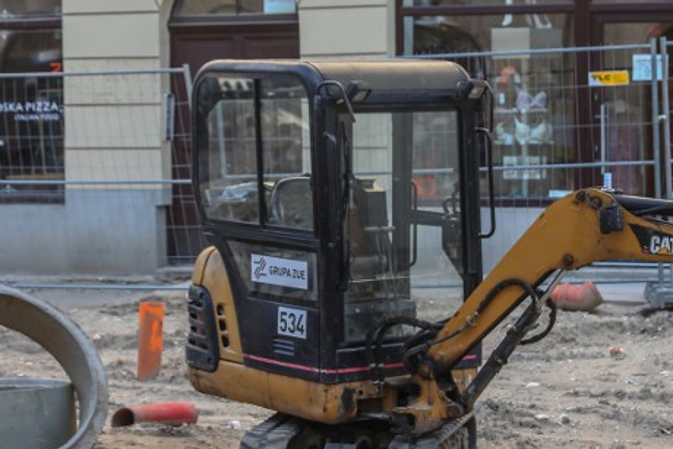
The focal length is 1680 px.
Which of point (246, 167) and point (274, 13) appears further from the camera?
point (274, 13)

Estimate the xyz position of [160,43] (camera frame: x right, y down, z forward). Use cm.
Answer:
(-178, -183, 1715)

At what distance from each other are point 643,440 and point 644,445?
14cm

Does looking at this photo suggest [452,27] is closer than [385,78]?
No

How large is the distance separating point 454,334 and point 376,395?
0.50 m

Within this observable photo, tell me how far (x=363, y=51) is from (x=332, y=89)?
344 inches

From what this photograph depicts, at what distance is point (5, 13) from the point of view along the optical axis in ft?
58.9

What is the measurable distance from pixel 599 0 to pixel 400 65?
819 cm

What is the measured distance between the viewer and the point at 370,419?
329 inches

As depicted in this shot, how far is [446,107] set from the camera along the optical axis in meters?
8.45

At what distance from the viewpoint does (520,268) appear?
25.8 ft

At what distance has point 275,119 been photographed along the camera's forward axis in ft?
27.1

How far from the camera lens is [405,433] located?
817 cm

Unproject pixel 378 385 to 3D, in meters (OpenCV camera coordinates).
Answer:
(0.20, 0.79, 8.19)

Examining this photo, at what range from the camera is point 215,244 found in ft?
28.2

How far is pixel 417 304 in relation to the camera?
8474 mm

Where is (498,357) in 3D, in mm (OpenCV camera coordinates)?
(787, 648, 8146)

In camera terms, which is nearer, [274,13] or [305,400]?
[305,400]

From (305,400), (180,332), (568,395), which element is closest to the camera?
(305,400)

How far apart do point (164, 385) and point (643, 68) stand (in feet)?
19.0

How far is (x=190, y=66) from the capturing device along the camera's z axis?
1718 centimetres

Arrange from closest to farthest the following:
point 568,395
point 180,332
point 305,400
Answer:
point 305,400 < point 568,395 < point 180,332

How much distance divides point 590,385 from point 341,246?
436 centimetres
